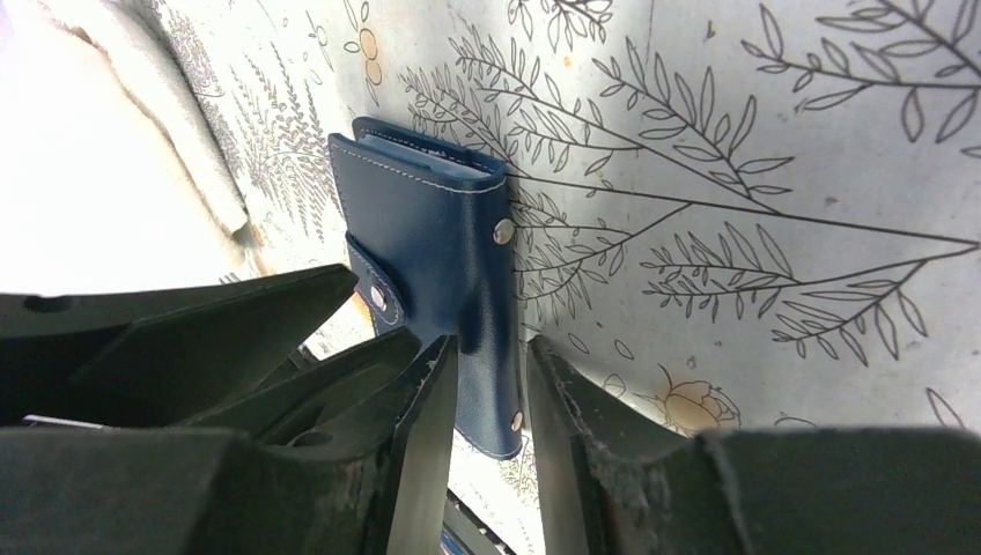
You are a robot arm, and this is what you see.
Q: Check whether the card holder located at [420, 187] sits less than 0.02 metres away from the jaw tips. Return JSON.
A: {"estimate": false}
